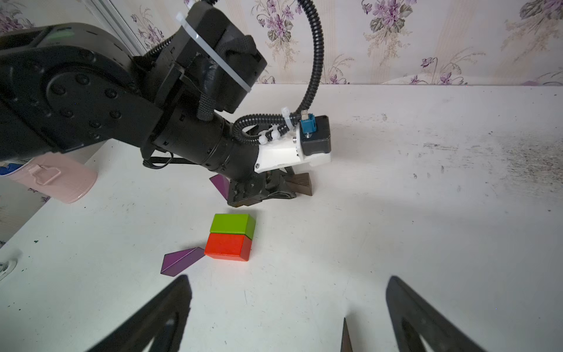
1. Can you tell how far the spot at pixel <330, 239> is from the camera? Roughly is fine.
285 mm
2. Would the spot at pixel <118, 312> be more than 700 mm from the camera in this shot?
No
3. The spot at pixel <456, 55> is how far from the camera? Roughly is fine.
377 mm
